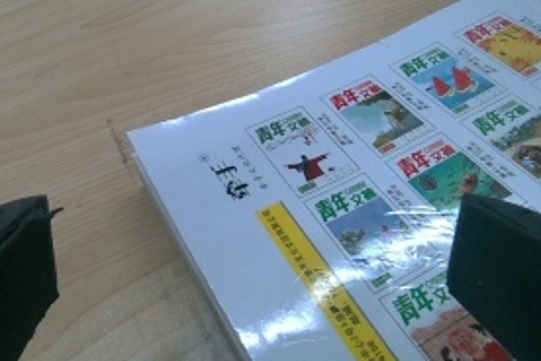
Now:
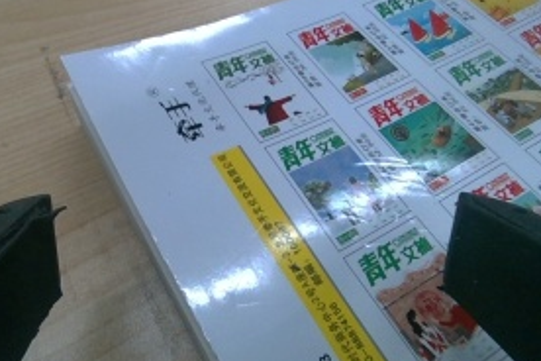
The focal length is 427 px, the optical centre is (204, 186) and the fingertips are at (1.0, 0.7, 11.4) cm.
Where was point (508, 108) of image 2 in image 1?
[533, 154]
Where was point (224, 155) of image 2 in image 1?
[268, 211]
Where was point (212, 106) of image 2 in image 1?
[256, 168]
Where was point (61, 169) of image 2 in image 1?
[127, 225]
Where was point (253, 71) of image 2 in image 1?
[291, 134]
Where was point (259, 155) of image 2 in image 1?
[299, 209]
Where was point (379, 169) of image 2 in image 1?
[409, 217]
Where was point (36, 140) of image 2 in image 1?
[105, 200]
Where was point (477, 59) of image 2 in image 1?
[500, 109]
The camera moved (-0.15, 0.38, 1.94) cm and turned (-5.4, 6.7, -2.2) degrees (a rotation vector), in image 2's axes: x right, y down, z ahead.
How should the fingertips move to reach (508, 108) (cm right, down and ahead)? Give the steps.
In image 1: (533, 154)
Lens distortion: small
Without the rotation = (533, 154) rotated by (5.4, -6.7, 2.2) degrees = (464, 128)
Shift in x = 464 - 508 = -44 px
Pixels from centre = 464 - 204 = 260 px
Depth = (focal length × move right - pixels from centre × move ahead) / shift = (427 × (-0.15) - 260 × 1.94) / (-44) = (-64.05 - 504.4) / (-44) = -568.45 / (-44) = 12.9 cm
Right of the camera = (x - centre x) × depth / focal length = (508 - 204) × 12.9 / 427 = 9.2 cm
Down from the camera = (y - centre y) × depth / focal length = (108 - 186) × 12.9 / 427 = -2.4 cm
Offset = (right, down, depth) - fingertips = (9.2, -2.4, 12.9) - (1.0, 0.7, 11.4) = (8.2, -3.1, 1.5) cm
Between the fingers? no
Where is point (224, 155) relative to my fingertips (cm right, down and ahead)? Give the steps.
In image 1: (268, 211)
Lens distortion: small
Without the rotation = (268, 211) rotated by (5.4, -6.7, 2.2) degrees = (217, 172)
Shift in y = 172 - 155 = 17 px
Pixels from centre = 172 - 186 = -14 px
Depth = (focal length × move down - pixels from centre × move ahead) / shift = (427 × 0.38 - (-14) × 1.94) / 17 = (162.26 - (-27.16)) / 17 = 189.42 / 17 = 11.1 cm
Right of the camera = (x - centre x) × depth / focal length = (224 - 204) × 11.1 / 427 = 0.5 cm
Down from the camera = (y - centre y) × depth / focal length = (155 - 186) × 11.1 / 427 = -0.8 cm
Offset = (right, down, depth) - fingertips = (0.5, -0.8, 11.1) - (1.0, 0.7, 11.4) = (-0.5, -1.5, -0.3) cm
Between the fingers? maybe
